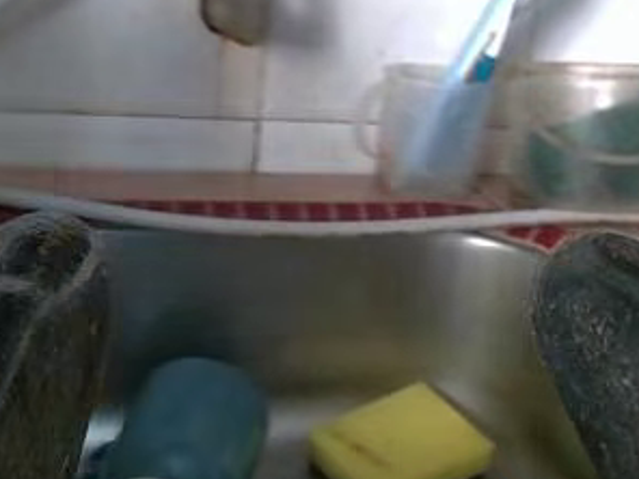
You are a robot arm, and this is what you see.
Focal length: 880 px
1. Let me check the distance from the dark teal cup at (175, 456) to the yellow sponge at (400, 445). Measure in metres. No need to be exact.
0.15 metres
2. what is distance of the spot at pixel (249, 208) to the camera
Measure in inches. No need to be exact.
20 inches
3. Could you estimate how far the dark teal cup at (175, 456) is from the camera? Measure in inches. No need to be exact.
17 inches
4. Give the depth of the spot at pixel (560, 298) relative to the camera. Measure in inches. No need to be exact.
4 inches
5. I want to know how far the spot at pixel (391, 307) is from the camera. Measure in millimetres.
545 millimetres
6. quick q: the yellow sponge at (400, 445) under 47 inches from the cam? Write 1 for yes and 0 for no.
1
